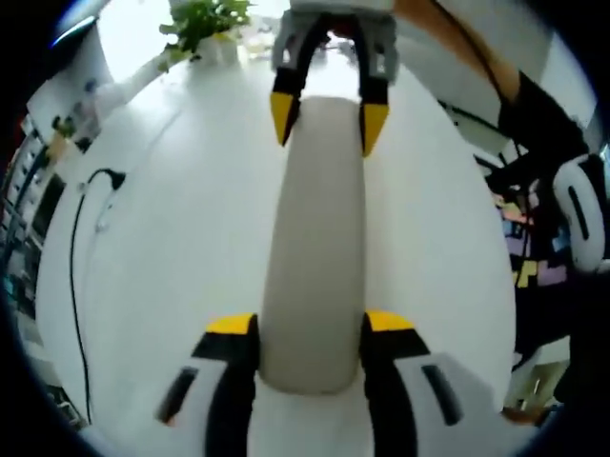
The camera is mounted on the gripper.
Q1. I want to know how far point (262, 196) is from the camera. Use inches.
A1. Approximately 7.6 inches

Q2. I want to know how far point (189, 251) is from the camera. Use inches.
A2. Approximately 6.6 inches

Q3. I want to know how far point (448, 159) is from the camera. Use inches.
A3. Approximately 8.7 inches

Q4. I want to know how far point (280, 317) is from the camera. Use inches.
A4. Approximately 3.6 inches

